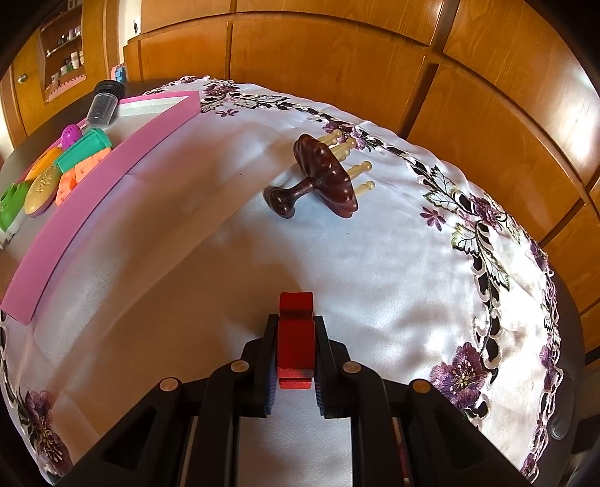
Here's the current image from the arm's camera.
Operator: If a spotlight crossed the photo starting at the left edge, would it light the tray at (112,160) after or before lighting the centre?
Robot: Before
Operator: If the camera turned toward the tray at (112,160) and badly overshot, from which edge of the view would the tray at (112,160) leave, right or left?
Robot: Right
